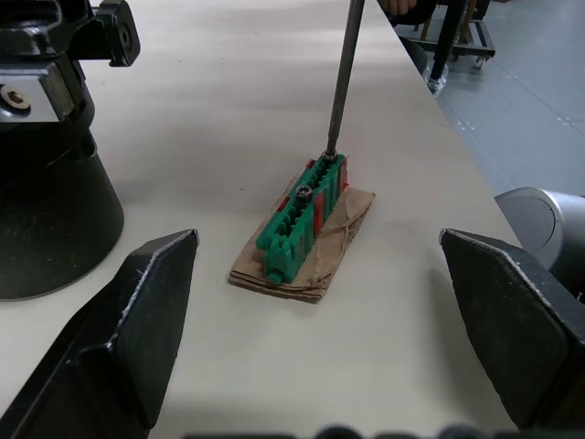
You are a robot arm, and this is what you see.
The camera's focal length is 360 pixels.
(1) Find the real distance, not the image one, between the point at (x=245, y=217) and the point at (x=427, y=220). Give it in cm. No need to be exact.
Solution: 6 cm.
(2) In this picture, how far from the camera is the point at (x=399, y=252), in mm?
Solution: 110 mm.
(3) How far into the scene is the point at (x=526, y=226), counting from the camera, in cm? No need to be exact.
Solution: 26 cm.
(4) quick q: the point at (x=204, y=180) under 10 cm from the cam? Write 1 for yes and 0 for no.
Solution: 0
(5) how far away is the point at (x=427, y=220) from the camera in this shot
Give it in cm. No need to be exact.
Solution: 12 cm.
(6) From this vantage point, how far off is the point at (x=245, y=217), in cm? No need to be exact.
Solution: 12 cm.
